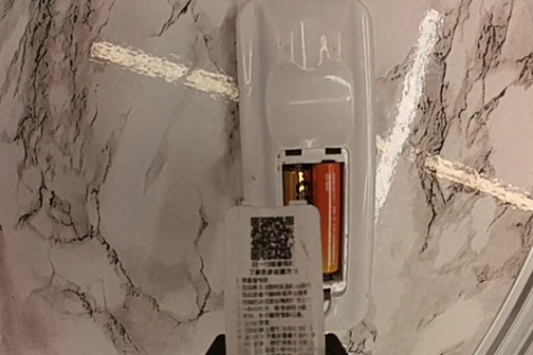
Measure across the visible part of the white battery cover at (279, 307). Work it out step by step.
Actual span: about 2.3 cm
Edge pixels: (225, 309), (323, 306)
Span in pixels = sqrt((323 - 225)^2 + (309 - 306)^2) = 98 px
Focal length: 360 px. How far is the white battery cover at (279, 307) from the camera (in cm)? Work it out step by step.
Depth = focal length * actual span / span in pixels = 360 * 2.3 / 98 = 8.4 cm
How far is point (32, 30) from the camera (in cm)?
12.8
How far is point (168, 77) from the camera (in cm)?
13.4
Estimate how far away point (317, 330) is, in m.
0.077
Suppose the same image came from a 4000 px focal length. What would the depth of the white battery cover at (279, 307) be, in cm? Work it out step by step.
Depth = focal length * actual span / span in pixels = 4000 * 2.3 / 98 = 93.9 cm
